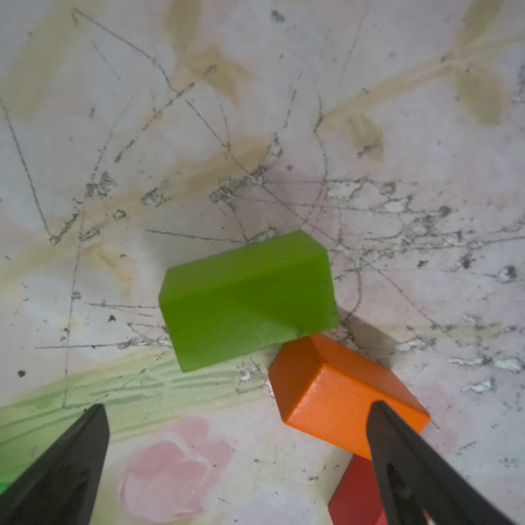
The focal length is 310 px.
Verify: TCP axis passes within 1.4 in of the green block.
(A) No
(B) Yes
B
